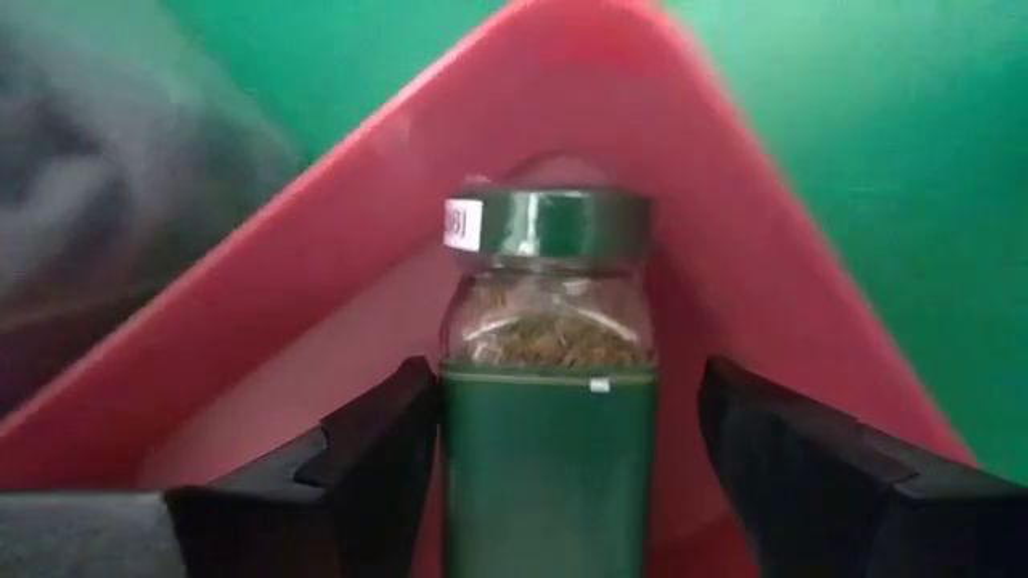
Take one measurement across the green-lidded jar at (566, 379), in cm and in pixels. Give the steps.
Physical size ≈ 3.8 cm
Opposite edges: (440, 379), (654, 379)
Size in the image = 654 - 440 = 214 px
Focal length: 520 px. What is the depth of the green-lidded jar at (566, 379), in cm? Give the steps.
Depth = focal length * physical size / size in the image = 520 * 3.8 / 214 = 9.2 cm
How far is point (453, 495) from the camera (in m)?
0.093
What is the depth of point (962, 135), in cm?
12.4
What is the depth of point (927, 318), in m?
0.131
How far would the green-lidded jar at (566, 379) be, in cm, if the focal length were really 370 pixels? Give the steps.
Depth = focal length * physical size / size in the image = 370 * 3.8 / 214 = 6.6 cm
